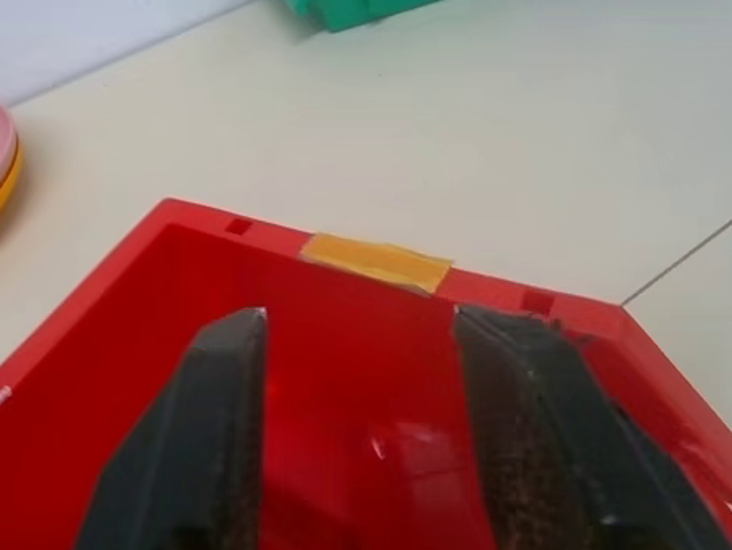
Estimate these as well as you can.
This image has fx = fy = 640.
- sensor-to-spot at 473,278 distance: 162 mm.
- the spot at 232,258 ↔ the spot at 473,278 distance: 78 mm.
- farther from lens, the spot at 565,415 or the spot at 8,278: The spot at 8,278.
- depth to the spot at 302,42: 513 mm.
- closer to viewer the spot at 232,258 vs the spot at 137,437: The spot at 137,437.
